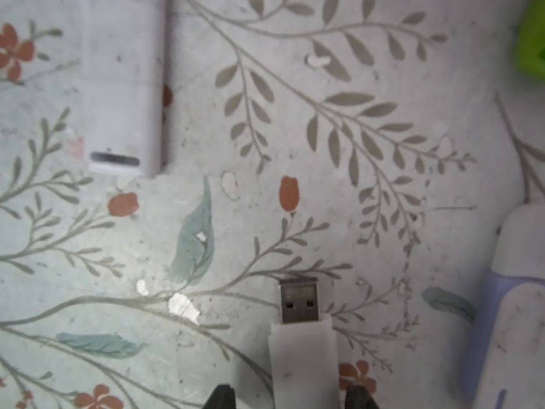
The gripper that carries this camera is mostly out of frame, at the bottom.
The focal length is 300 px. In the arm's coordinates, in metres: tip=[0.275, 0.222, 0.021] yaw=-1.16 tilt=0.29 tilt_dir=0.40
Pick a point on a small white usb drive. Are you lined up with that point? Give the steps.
Small white usb drive: at (303, 371)
Going straight down, the gripper lands at: (291, 403)
Offset right in the image ~ 0.003 m
Offset up in the image ~ 0.011 m
Image right, in the arm's axes = (cos(yaw), sin(yaw)) = (cos(-1.16), sin(-1.16)) = (0.399, -0.917)
Image up, in the arm's axes = (-sin(yaw), cos(yaw)) = (0.917, 0.399)
Move = offset right * image right + offset up * image up = 0.003 * (0.399, -0.917) + 0.011 * (0.917, 0.399) = (0.011, 0.002) m
New position = tip + move = (0.275, 0.222) + (0.011, 0.002) = (0.286, 0.224) m
Length of the move = sqrt(0.011**2 + 0.002**2) = 0.011 m
Lined up (within 0.02 m)? 0.011 < 0.02, so yes
